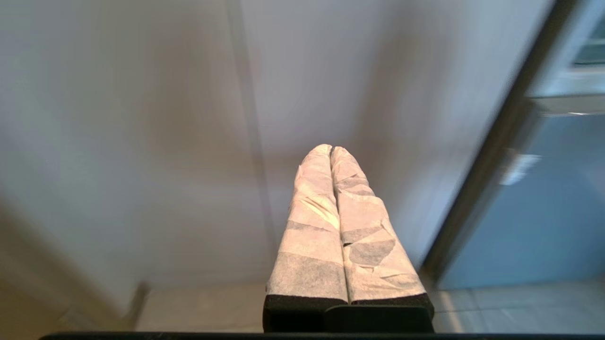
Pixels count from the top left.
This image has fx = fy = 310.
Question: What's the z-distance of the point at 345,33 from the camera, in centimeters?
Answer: 52.1 cm.

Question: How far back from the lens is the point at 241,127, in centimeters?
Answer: 64.9 cm.

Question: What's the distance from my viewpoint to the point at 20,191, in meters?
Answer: 0.633 m.

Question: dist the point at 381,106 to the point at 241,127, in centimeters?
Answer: 29.5 cm.

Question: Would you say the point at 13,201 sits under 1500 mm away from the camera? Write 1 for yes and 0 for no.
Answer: 1

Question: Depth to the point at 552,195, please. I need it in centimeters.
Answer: 75.2 cm.

